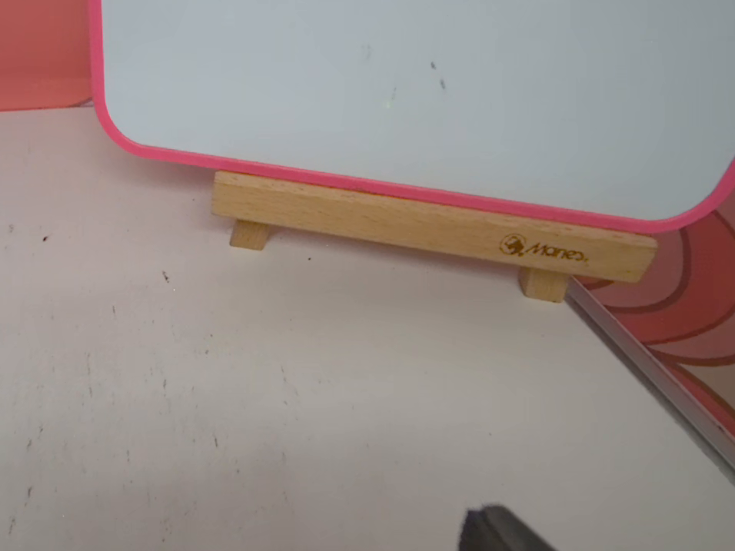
1. Guess how far point <473, 384> is from the lens.
approximately 26.1 cm
2. Could you figure out which of point <5, 121> and point <135, 290> is farther away?
point <5, 121>
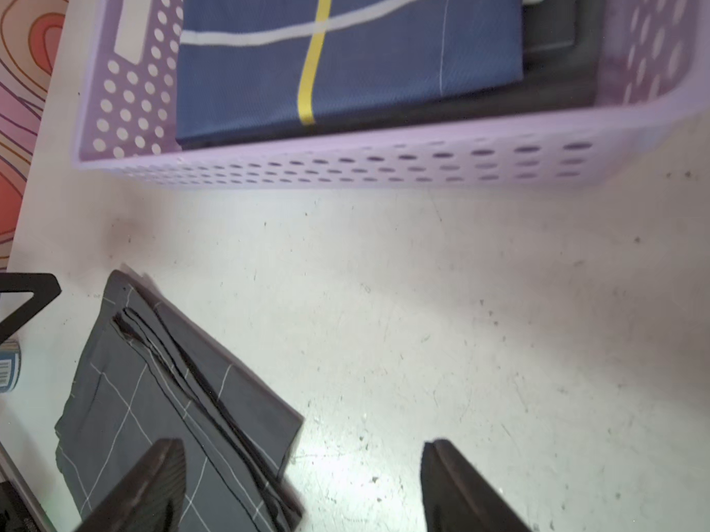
3. Guess how far point <659, 347> is from the lens.
approximately 15.6 cm
4. Could you figure out which of point <292, 153> and point <564, 124> is farther away?
point <292, 153>
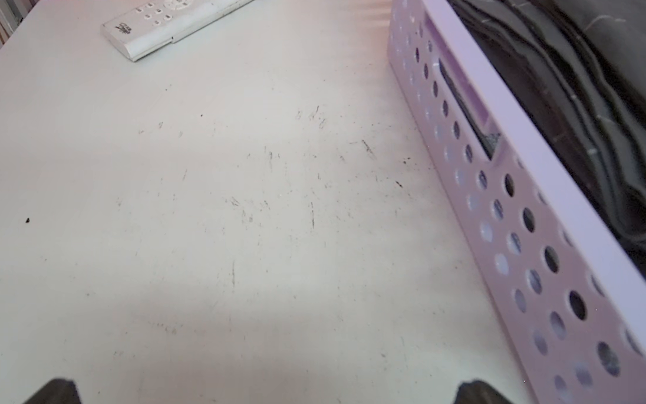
5. Guess how far point <196, 291> is from the lens.
approximately 18.9 cm
6. Could you figure out which of point <197, 131> and point <488, 200> is farther away?
point <197, 131>
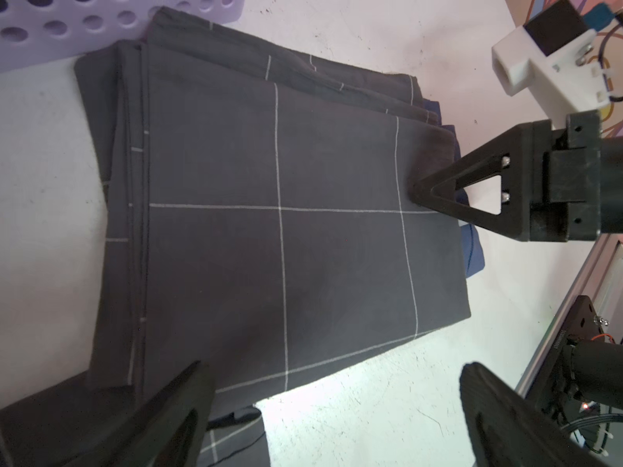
7. Guess how far point <214, 216> is from the lens.
approximately 14.9 cm
